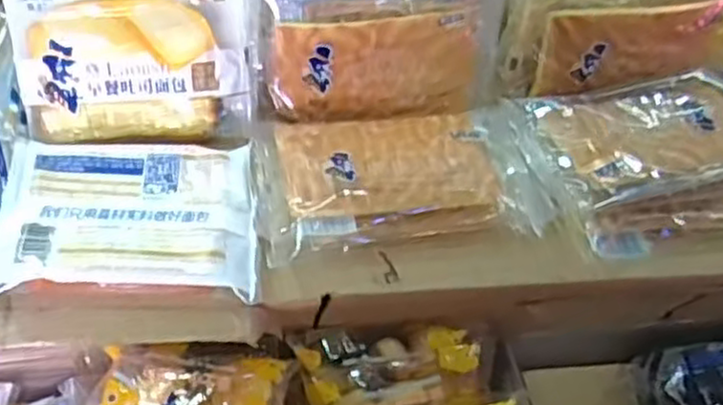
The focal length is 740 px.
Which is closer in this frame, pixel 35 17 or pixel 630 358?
pixel 35 17

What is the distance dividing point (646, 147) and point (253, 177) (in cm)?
23.8

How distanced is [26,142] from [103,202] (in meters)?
0.072

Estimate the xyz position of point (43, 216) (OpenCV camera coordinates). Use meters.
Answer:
(-0.177, 0.008, 0.397)

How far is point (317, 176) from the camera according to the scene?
1.429 ft

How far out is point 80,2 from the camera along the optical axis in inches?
16.76

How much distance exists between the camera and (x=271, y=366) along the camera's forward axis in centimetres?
46.1

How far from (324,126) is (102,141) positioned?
13.9cm

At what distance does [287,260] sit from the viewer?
1.393 ft

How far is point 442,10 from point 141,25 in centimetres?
18.7

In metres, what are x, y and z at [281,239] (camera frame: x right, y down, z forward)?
(-0.047, 0.021, 0.424)

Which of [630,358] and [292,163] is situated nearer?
[292,163]

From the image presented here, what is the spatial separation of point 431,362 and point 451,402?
0.029 m

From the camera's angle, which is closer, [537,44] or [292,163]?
[292,163]

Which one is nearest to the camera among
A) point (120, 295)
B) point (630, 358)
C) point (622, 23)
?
point (120, 295)

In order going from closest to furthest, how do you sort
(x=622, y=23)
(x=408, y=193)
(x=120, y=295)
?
(x=120, y=295) < (x=408, y=193) < (x=622, y=23)

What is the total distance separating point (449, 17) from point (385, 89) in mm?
59

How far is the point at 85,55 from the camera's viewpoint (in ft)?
1.421

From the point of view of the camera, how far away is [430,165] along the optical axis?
17.40 inches

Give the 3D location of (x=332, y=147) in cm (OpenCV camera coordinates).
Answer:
(-1.8, -3.4, 45.3)

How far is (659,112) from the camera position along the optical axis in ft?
1.584

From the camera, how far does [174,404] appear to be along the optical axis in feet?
1.424

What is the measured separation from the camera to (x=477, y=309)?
1.610 ft
